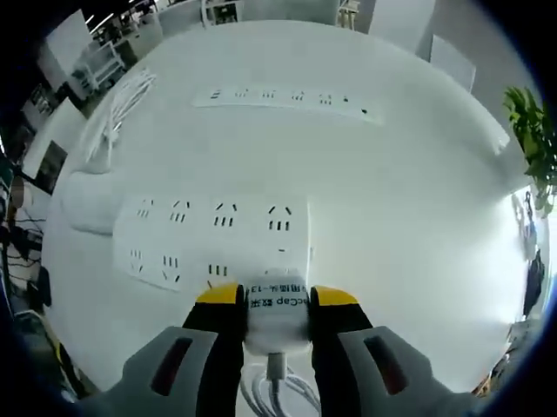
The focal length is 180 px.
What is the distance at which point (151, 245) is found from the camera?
133 millimetres

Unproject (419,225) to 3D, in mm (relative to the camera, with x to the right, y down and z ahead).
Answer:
(169, 21, 173)

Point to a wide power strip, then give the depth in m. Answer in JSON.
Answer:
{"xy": [213, 239], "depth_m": 0.136}

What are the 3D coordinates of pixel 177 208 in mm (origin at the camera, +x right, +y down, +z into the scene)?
(-89, 0, 145)

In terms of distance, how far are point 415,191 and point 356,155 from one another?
0.093 m

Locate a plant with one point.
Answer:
[531, 130]

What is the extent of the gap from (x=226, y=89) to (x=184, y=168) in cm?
15.4

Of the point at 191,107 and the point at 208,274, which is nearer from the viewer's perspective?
the point at 208,274

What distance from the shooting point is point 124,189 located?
18.5 centimetres

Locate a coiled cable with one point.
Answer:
[117,109]

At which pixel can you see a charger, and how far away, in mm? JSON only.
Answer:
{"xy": [277, 314], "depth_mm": 79}

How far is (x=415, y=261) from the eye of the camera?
160mm

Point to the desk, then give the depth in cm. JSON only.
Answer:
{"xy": [409, 200], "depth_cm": 18.2}

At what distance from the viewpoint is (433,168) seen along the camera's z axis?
7.83 inches

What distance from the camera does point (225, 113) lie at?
0.723ft

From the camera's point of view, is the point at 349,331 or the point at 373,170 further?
the point at 373,170

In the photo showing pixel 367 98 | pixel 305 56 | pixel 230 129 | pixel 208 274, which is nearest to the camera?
pixel 208 274

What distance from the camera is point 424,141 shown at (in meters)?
0.215

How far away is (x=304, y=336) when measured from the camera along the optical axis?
7.4 cm

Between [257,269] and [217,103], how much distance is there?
234mm

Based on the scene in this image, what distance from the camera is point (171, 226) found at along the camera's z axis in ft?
0.453

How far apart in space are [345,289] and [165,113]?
0.346 metres
